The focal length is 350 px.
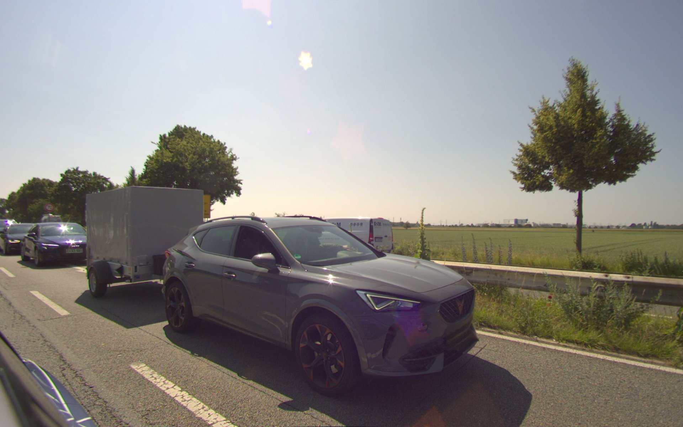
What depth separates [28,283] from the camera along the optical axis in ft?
28.7

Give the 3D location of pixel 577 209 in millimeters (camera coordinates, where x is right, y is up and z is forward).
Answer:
(11755, 126, 17281)

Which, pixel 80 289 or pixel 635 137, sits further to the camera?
pixel 635 137

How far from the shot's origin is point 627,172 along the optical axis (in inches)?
616

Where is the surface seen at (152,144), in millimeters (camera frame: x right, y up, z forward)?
(-17898, 6399, 34482)

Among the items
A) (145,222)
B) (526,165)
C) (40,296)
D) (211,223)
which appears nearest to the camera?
(211,223)

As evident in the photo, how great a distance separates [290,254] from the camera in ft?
15.4

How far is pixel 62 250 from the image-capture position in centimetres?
1173

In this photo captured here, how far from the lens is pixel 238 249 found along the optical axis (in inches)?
163

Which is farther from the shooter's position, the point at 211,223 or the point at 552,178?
the point at 552,178

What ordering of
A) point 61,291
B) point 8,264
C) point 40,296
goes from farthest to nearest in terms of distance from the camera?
point 8,264, point 61,291, point 40,296

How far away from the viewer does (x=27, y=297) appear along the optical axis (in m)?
7.03

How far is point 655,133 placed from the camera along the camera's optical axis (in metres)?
14.8

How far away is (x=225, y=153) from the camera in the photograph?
43663 millimetres

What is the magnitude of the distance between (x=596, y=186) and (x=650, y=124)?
320 centimetres

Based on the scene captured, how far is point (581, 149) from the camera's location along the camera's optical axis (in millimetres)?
15835

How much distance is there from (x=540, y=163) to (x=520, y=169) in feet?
4.16

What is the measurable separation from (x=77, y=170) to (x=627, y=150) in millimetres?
81838

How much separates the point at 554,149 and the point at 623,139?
260 centimetres

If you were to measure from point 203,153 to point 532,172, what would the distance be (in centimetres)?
3005

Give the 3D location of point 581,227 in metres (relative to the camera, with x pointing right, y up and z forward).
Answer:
(11.83, -0.71, 17.15)

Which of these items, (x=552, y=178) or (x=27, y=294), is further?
(x=552, y=178)

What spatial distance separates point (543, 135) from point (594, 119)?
2117 millimetres
